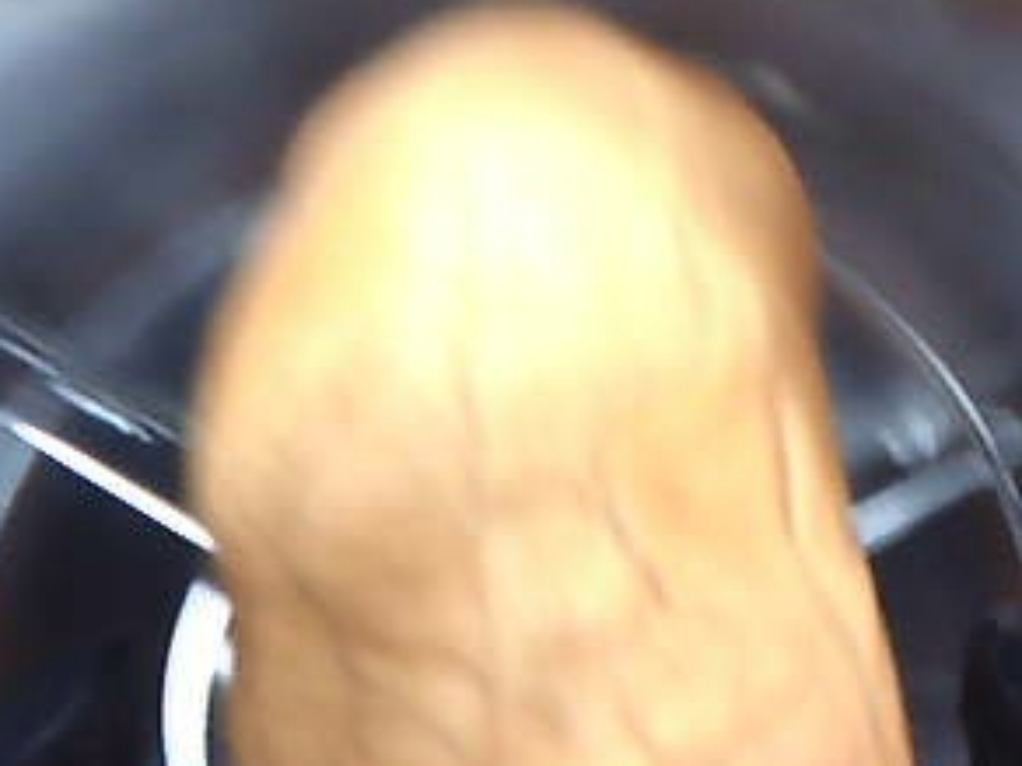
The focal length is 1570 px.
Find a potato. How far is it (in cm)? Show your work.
Position in the image: (544, 522)
Edge pixels: (233, 639), (860, 546)
Size in pixels = sqrt((860 - 233)**2 + (639 - 546)**2) = 634 px
Actual size ~ 4.1 cm
Distance = focal length * actual size / size in pixels = 1570 * 4.1 / 634 = 10.2 cm
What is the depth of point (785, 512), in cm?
9.8
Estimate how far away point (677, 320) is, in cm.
9.8
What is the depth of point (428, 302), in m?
0.096
